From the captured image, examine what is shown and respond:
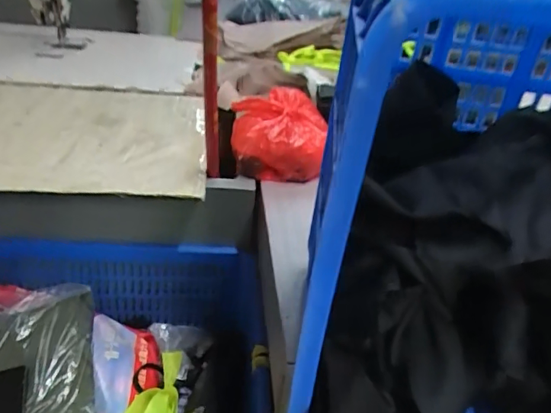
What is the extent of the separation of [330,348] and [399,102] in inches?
10.85

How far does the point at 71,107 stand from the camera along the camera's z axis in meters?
1.03

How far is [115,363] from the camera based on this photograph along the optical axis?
2.763ft

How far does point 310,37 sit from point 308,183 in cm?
70.7

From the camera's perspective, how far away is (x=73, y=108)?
102.9cm

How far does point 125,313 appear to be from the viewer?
0.95 metres

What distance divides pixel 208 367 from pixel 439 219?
2.208 ft

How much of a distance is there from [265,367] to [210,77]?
0.44 m

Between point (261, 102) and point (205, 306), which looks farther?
point (205, 306)

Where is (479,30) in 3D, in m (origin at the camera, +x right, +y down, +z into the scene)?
(0.219, -0.189, 0.510)

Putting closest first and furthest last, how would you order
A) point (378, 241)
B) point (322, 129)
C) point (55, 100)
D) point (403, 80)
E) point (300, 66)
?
point (378, 241) → point (403, 80) → point (322, 129) → point (55, 100) → point (300, 66)

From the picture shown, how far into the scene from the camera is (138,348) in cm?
89.8

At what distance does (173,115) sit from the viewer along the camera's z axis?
3.281 feet

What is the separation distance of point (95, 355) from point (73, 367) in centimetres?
5.5

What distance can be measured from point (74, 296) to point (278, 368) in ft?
1.32

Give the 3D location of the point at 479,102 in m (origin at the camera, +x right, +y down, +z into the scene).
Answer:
(0.239, -0.123, 0.558)

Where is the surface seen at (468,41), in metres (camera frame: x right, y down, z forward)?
(0.211, -0.181, 0.519)

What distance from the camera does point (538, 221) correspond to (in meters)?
0.40

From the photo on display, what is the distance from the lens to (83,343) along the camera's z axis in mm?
803

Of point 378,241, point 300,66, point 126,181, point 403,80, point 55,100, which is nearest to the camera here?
point 378,241

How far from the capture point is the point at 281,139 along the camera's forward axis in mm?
849

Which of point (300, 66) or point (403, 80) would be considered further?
point (300, 66)

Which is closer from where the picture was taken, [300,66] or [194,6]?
[300,66]
